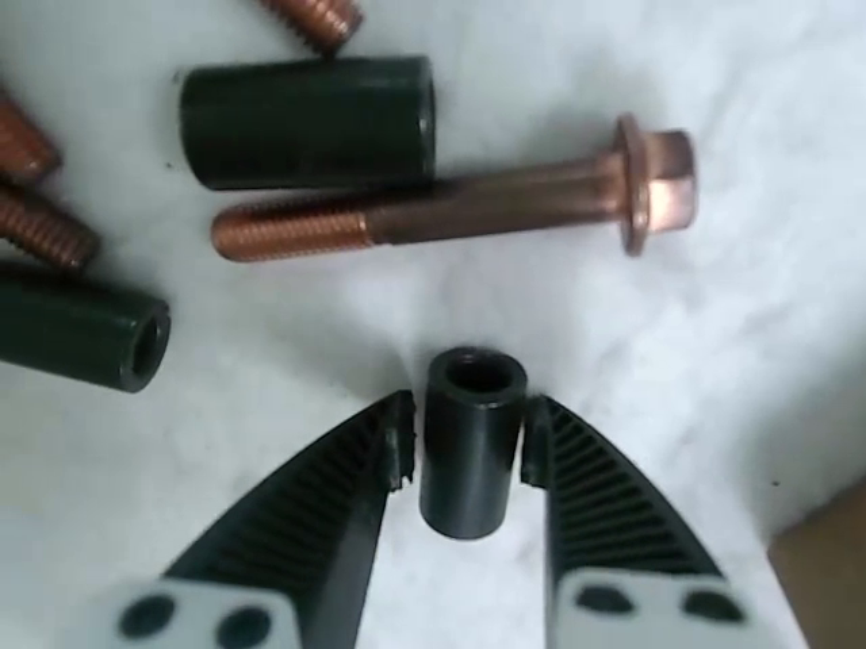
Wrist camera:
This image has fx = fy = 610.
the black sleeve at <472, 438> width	1.7 centimeters
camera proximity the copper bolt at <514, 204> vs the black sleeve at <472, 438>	the copper bolt
